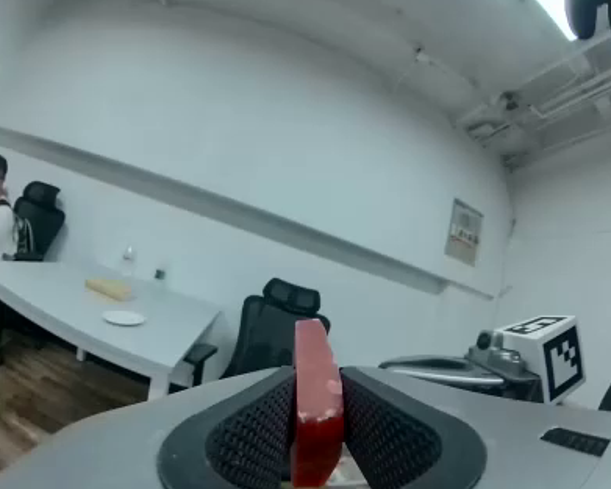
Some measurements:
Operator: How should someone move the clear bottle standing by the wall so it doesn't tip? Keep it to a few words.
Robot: Grip its sides, keep it upright
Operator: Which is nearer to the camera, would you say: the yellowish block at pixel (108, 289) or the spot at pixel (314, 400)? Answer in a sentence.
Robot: Between the spot at pixel (314, 400) and the yellowish block at pixel (108, 289), the nearer to the camera turns out to be the spot at pixel (314, 400).
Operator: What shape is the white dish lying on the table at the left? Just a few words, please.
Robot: Round and flat
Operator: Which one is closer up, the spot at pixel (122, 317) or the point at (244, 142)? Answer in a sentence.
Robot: Checking the spot at pixel (122, 317) against the point at (244, 142), the one with less depth is the spot at pixel (122, 317).
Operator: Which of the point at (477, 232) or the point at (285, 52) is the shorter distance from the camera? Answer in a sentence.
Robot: Between the point at (285, 52) and the point at (477, 232), the nearer to the camera turns out to be the point at (285, 52).
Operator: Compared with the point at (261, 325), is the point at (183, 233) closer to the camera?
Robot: No.
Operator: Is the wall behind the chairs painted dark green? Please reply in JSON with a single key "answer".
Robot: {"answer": "no"}
